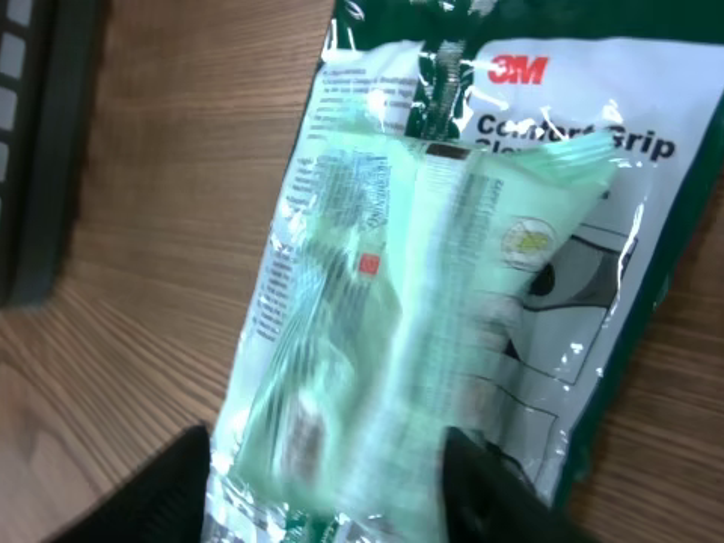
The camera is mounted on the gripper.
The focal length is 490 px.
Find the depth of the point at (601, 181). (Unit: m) 0.122 metres.
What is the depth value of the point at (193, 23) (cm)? 27.2 centimetres.
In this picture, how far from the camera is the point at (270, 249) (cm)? 19.4 centimetres.
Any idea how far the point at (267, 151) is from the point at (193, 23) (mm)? 114 millimetres.
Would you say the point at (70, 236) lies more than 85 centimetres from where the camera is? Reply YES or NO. NO.
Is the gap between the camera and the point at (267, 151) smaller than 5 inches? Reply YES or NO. NO.
